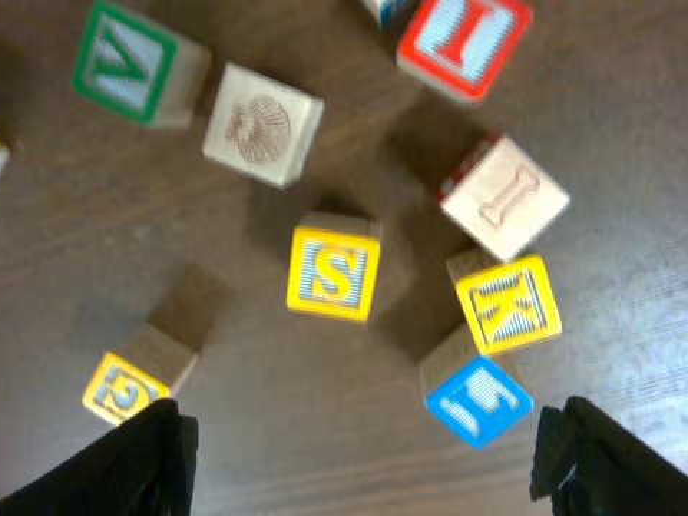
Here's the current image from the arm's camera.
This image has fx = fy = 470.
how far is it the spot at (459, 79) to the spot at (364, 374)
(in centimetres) 13.0 cm.
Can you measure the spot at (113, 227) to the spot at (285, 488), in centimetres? 15.1 cm.
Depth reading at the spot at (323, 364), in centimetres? 21.1 cm.
